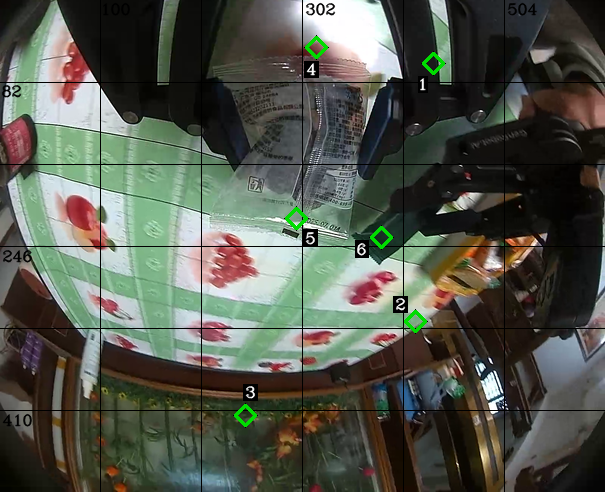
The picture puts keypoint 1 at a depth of 0.042 m.
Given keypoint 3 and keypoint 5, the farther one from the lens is keypoint 3.
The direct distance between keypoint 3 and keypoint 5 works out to 1.321 m.
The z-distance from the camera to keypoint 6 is 0.176 m.
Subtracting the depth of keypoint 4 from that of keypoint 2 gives 0.349 m.
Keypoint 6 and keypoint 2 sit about 0.403 m from each other.
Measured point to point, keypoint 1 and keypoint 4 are 0.117 m apart.
